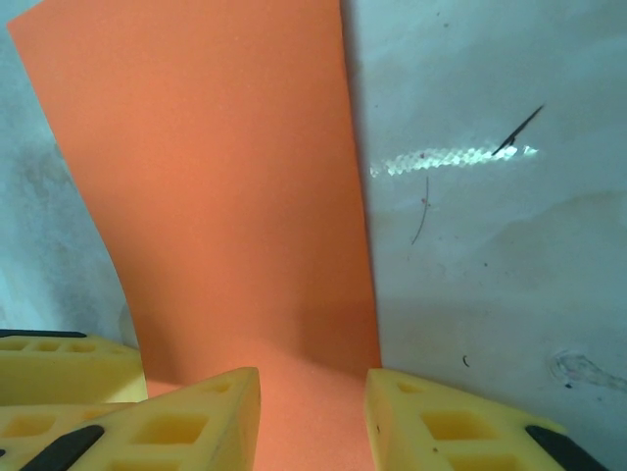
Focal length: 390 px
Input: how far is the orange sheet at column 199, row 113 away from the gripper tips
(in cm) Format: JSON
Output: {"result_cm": 7.5}
